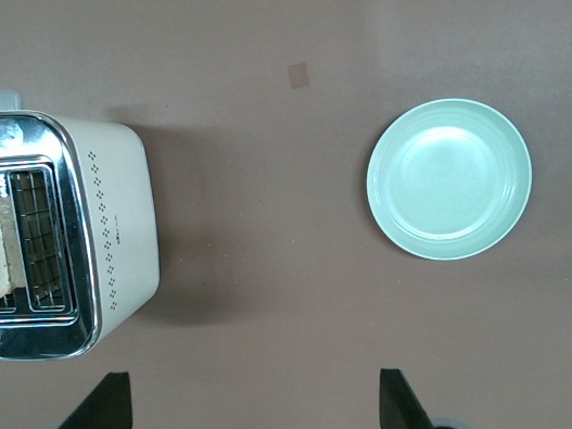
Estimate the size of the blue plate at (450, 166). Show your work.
Actual span ≈ 20.1 cm
Edges: (367, 179), (531, 179)
Apparent span = 531 − 367 = 164 px
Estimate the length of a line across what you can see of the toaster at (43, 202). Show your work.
Actual span ≈ 24.1 cm
Edges: (31, 111), (64, 356)
Apparent span = √((64 − 31)² + (356 − 111)²) = 247 px
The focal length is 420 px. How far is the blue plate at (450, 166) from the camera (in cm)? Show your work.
Distance from the camera = focal length × actual span ÷ apparent span = 420 × 20.1 ÷ 164 = 51.5 cm
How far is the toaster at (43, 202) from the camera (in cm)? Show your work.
Distance from the camera = focal length × actual span ÷ apparent span = 420 × 24.1 ÷ 247 = 41.0 cm
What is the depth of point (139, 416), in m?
0.631
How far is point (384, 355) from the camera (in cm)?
58.4
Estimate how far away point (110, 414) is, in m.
0.131
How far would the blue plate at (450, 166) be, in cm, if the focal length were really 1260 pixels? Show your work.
Distance from the camera = focal length × actual span ÷ apparent span = 1260 × 20.1 ÷ 164 = 154.4 cm
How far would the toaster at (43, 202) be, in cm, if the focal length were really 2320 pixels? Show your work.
Distance from the camera = focal length × actual span ÷ apparent span = 2320 × 24.1 ÷ 247 = 226.4 cm
